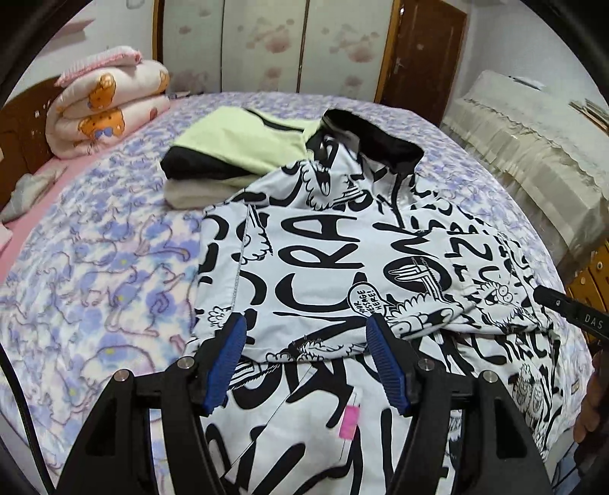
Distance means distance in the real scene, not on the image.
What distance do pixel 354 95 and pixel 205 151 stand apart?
76.68 inches

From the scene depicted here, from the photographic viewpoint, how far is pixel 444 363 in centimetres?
21.5

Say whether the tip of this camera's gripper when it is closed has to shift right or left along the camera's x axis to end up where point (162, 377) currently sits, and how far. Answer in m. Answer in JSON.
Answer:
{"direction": "left", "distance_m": 0.052}

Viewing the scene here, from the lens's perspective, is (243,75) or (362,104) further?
(243,75)

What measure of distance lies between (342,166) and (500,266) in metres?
0.376

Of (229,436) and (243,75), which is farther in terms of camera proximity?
(243,75)

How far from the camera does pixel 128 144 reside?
54.5 cm

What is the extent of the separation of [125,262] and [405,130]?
1.082m

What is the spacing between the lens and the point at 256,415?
181 millimetres

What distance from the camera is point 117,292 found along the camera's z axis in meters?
0.248

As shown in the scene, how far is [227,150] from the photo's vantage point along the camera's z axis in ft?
1.132

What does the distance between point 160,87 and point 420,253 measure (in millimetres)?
1405

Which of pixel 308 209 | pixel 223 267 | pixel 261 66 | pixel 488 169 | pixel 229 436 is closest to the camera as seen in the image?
pixel 229 436

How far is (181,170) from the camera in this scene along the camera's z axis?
33.0 cm

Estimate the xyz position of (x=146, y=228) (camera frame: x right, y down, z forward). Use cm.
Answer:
(-27.3, -5.3, 34.0)

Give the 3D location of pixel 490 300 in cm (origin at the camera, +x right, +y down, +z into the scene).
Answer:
(31.2, 7.0, 29.5)

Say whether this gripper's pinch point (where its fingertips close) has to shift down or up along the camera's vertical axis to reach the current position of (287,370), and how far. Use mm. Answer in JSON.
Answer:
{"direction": "down", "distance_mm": 78}

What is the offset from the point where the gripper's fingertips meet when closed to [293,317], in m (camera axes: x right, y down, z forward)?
(-0.010, 0.028, 0.114)

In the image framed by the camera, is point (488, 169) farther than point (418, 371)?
Yes

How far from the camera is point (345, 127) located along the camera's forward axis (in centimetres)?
44.0

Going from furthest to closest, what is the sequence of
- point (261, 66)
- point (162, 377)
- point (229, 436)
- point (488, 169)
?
point (261, 66)
point (488, 169)
point (229, 436)
point (162, 377)

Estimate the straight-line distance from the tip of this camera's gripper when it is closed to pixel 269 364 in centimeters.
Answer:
12.0

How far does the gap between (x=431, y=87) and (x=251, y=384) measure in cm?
311.6

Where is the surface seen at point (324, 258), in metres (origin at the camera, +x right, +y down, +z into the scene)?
(0.028, 0.000, 0.305)

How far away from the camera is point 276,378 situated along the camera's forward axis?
21.1cm

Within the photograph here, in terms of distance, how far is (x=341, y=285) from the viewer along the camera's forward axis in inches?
11.14

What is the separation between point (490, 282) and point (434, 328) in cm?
19.5
